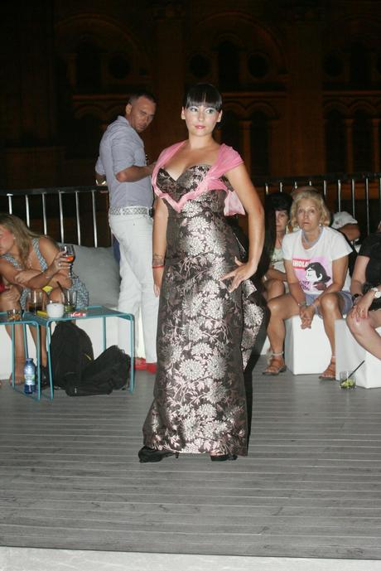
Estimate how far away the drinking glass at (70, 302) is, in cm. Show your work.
Opposite edges: (69, 289), (71, 313)
True span ≈ 17.2 cm
Span in pixels = √((71 − 69)² + (313 − 289)²) = 24 px
Focal length ≈ 890 px
Depth = focal length × true span ÷ span in pixels = 890 × 17.2 ÷ 24 = 637.8 cm
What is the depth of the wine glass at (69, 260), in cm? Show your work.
Opposite edges: (64, 244), (72, 277)
True span ≈ 25.0 cm
Span in pixels = √((72 − 64)² + (277 − 244)²) = 34 px
Depth = focal length × true span ÷ span in pixels = 890 × 25.0 ÷ 34 = 654.4 cm
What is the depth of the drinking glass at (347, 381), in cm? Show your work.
Opposite edges: (347, 372), (347, 389)
True span ≈ 11.5 cm
Span in pixels = 389 − 372 = 17 px
Depth = focal length × true span ÷ span in pixels = 890 × 11.5 ÷ 17 = 602.1 cm
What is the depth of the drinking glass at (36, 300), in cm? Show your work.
Opposite edges: (35, 289), (35, 313)
True span ≈ 17.0 cm
Span in pixels = 313 − 289 = 24 px
Depth = focal length × true span ÷ span in pixels = 890 × 17.0 ÷ 24 = 630.4 cm
